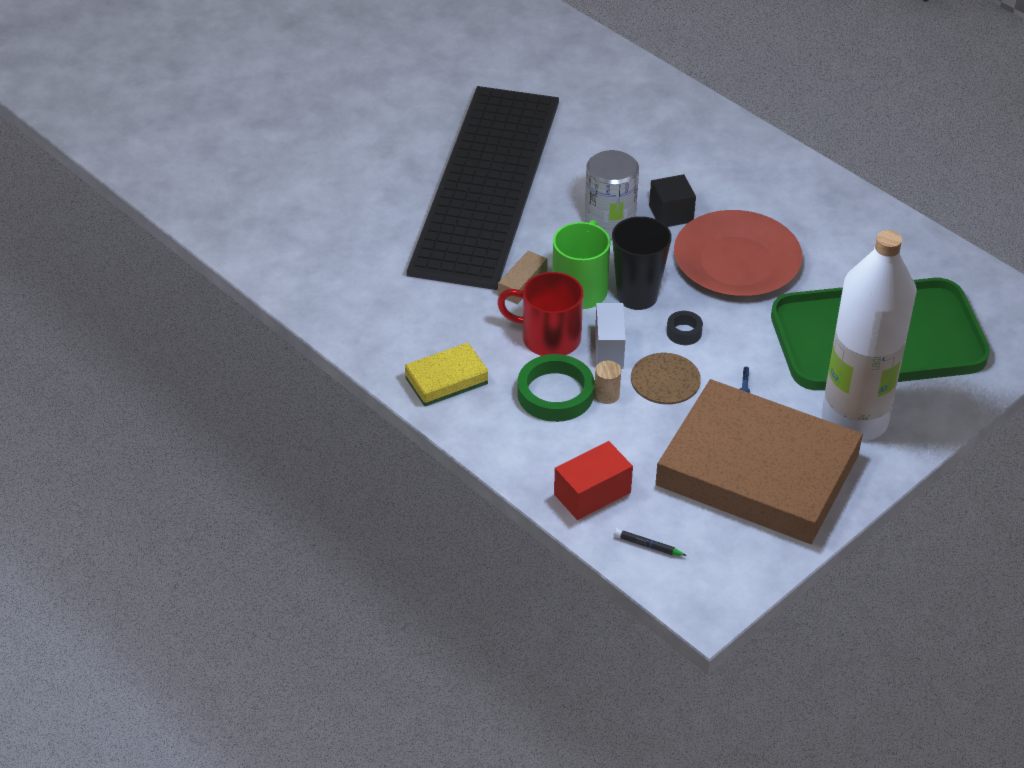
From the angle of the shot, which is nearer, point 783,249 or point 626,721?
point 783,249

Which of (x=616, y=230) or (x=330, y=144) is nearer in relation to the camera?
(x=616, y=230)

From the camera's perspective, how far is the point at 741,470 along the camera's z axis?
2.442m

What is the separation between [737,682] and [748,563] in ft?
2.528

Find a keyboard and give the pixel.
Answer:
(484, 189)

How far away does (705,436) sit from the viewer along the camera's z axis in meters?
2.482

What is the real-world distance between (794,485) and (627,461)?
0.208 metres

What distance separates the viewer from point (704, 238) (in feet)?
9.175

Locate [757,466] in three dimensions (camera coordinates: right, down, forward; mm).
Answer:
(306, 103, 2447)

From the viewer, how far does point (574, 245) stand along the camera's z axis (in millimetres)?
2719

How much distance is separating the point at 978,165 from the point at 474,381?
1808mm

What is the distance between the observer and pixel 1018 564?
10.787 ft

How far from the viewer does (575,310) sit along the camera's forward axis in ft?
8.509

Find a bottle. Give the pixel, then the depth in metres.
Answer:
(870, 340), 2.405 metres

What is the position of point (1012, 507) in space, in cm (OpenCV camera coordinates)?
(86.2, 21.3, 337.6)

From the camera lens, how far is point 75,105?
3015mm

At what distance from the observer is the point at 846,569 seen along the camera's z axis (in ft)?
10.755

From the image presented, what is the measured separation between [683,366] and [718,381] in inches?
2.03

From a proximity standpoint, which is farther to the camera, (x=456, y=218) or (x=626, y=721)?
(x=626, y=721)
